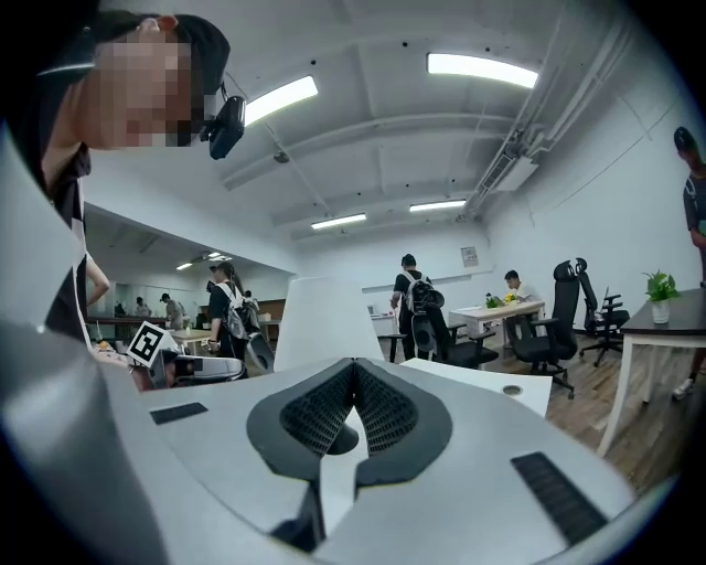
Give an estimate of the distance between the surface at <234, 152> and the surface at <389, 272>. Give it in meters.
4.18
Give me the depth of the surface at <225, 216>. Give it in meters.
2.67
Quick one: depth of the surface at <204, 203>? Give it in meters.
2.20
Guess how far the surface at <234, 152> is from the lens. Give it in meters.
2.00
